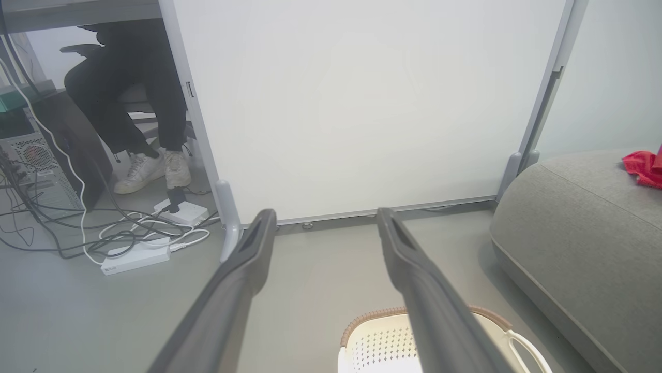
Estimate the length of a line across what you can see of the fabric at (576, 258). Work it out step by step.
Actual span ≈ 39.9 cm
Endpoints: (576, 155), (576, 348)
Span in pixels = 348 - 155 = 193 px
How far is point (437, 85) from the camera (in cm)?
68.3
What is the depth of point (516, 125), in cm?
79.0
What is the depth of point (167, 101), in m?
1.14
